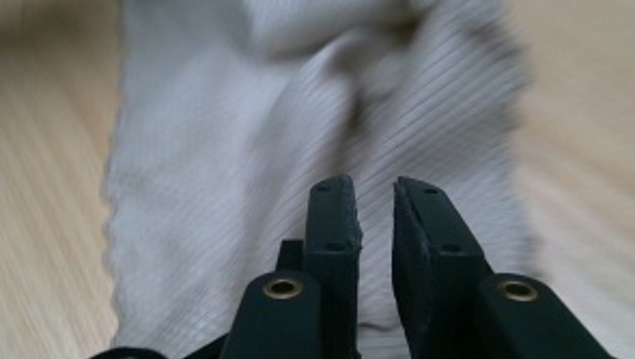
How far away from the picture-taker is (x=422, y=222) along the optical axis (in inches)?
3.07

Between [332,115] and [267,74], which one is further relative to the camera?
[267,74]

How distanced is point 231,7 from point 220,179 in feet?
0.324

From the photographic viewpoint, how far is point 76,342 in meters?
0.140

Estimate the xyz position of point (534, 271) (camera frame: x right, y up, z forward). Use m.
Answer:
(0.064, -0.027, 0.133)

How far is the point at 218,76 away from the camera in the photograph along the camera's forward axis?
19.8cm

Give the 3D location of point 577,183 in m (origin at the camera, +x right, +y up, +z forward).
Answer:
(0.084, -0.001, 0.148)

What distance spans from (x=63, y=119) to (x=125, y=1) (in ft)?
0.252

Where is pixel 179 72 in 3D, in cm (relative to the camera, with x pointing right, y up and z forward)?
(-5.8, 4.5, 20.3)

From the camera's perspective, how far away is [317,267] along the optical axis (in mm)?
72

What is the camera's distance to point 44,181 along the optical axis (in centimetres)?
17.8

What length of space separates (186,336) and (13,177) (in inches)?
3.96

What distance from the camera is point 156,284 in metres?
0.148

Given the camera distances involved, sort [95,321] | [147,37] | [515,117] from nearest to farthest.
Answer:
[95,321]
[515,117]
[147,37]

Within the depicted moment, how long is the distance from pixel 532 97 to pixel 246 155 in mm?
107

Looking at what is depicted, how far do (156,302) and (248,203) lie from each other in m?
0.043

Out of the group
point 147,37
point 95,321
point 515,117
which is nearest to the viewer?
point 95,321

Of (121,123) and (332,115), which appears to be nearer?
(332,115)

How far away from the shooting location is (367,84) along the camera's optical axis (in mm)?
172

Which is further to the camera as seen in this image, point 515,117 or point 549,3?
point 549,3

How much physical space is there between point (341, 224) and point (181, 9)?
0.184 meters

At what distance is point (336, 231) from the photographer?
0.078 m

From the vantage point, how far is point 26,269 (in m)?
0.157
